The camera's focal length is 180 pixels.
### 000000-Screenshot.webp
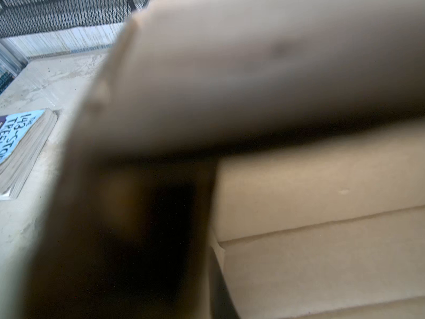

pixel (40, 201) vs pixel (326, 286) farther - Pixel (40, 201)
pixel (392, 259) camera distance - 144 millimeters
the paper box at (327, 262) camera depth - 146 millimeters
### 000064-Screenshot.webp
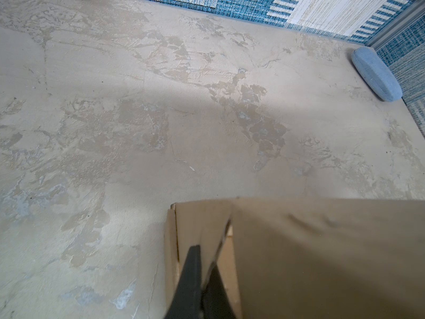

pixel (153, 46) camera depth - 311 millimeters
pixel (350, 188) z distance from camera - 363 millimeters
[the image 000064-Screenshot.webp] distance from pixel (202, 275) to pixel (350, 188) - 393 millimeters
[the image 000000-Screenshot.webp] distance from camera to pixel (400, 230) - 153 millimeters
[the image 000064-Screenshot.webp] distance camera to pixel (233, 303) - 74 millimeters
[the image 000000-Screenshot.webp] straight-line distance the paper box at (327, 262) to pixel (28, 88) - 531 millimeters
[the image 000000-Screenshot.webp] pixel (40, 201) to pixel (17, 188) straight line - 40 millimeters
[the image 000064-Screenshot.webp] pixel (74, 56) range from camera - 254 millimeters
